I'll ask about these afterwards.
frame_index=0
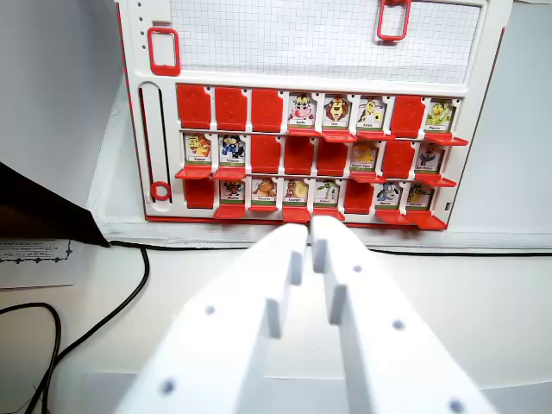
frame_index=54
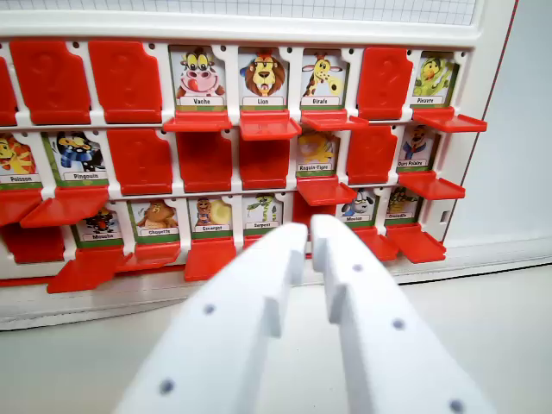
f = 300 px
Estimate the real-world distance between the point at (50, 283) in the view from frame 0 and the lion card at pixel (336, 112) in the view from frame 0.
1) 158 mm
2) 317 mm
2)
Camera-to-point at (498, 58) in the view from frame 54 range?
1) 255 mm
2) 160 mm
2)
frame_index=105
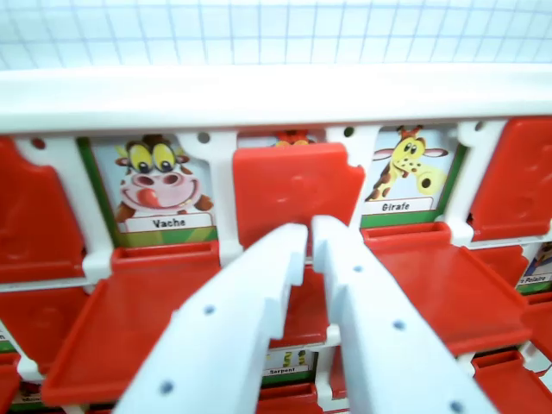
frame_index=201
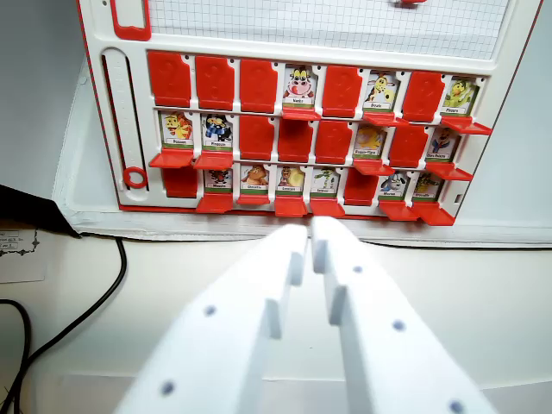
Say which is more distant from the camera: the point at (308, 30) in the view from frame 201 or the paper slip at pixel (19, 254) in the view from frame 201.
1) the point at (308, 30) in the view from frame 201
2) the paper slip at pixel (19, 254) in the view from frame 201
2)
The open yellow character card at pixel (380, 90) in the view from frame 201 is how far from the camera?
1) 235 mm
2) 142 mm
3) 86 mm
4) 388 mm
1)
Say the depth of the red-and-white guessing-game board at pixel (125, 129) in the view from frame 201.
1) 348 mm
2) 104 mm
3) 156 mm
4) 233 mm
4)
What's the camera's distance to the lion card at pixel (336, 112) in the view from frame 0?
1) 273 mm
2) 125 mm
1)
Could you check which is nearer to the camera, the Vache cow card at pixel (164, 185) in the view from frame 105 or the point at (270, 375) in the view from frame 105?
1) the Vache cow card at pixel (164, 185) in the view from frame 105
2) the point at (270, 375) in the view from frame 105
1)
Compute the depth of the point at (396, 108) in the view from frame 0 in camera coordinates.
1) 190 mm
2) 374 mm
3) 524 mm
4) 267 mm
4)
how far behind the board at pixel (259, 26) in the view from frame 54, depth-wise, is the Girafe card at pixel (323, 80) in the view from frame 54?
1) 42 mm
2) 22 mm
2)
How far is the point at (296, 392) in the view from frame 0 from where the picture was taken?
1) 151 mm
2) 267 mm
2)
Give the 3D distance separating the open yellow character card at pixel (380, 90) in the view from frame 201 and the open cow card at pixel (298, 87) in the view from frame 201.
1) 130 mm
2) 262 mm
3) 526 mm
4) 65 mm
4)
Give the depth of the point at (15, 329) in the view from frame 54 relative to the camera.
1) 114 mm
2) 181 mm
2)
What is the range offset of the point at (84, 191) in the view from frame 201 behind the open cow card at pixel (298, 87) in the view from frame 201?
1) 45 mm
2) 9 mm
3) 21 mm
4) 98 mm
1)
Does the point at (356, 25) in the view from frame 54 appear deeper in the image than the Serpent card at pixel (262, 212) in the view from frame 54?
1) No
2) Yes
1)
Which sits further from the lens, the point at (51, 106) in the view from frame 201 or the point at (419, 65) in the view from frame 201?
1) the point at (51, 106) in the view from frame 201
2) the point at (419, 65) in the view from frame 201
1)
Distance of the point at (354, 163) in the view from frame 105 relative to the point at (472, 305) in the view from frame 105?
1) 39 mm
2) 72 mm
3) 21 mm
1)
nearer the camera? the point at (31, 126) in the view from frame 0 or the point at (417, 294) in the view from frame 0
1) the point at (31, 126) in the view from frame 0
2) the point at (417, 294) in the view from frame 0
1)
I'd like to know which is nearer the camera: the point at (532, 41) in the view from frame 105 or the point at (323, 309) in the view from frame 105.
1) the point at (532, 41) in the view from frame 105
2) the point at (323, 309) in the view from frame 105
1)
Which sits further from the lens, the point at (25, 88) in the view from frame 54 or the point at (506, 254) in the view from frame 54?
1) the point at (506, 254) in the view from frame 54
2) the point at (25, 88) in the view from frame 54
1)
